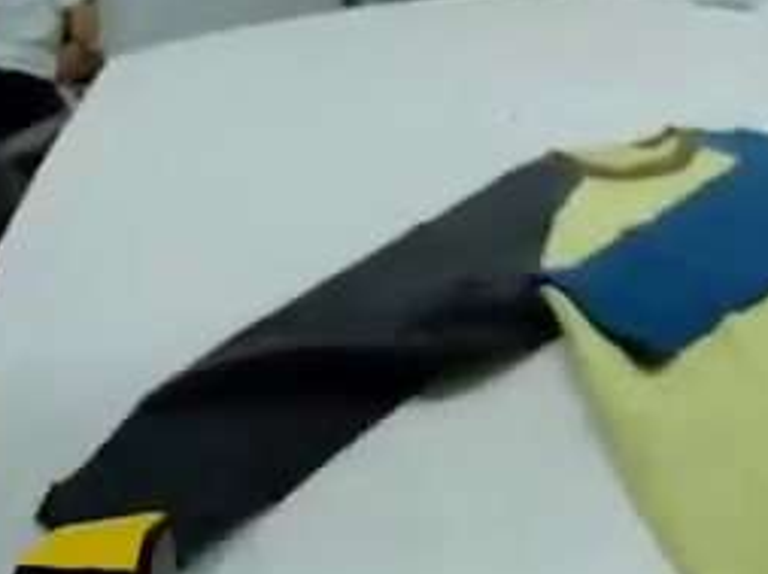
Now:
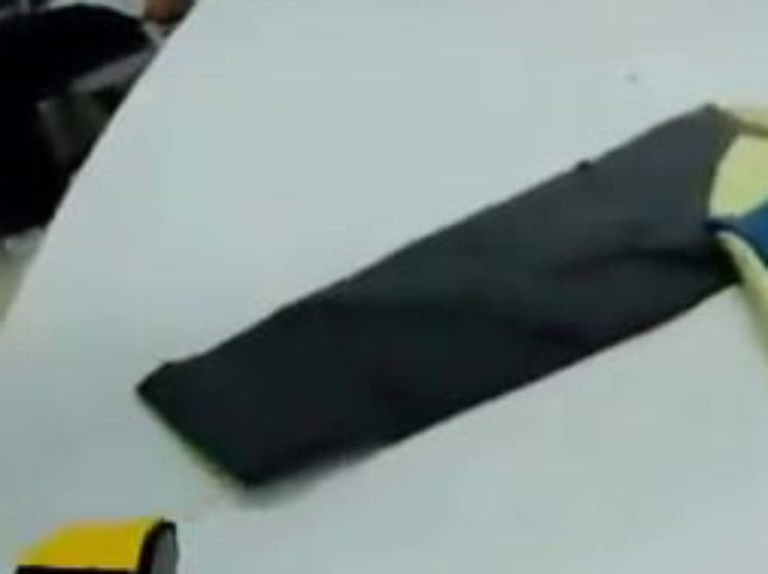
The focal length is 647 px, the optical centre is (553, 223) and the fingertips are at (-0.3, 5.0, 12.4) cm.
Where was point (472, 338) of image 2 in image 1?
[330, 404]
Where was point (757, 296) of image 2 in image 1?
[577, 352]
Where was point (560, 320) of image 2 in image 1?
[404, 383]
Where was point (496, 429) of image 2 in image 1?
[348, 502]
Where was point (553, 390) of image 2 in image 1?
[392, 458]
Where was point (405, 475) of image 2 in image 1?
[280, 550]
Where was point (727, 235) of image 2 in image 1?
[549, 290]
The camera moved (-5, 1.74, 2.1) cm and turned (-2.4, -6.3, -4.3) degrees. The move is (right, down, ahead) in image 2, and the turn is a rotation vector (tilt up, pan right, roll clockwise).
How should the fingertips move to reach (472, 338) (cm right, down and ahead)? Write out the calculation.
Same point in image 1: (330, 404)
Lens distortion: too large to triangulate
Depth ≈ 28.9 cm
Right of the camera ≈ -3.7 cm
Down from the camera ≈ 5.3 cm
Offset = (right, down, depth) − fingertips = (-3.7, 5.3, 28.9) − (-0.3, 5.0, 12.4) = (-3.4, 0.3, 16.5) cm
Would closing now pinch that exact spot? no
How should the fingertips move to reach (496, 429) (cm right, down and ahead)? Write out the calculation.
Same point in image 1: (348, 502)
Lens distortion: too large to triangulate
Depth ≈ 25.0 cm
Right of the camera ≈ -2.3 cm
Down from the camera ≈ 8.3 cm
Offset = (right, down, depth) − fingertips = (-2.3, 8.3, 25.0) − (-0.3, 5.0, 12.4) = (-2.0, 3.3, 12.6) cm
Would closing now pinch that exact spot? no
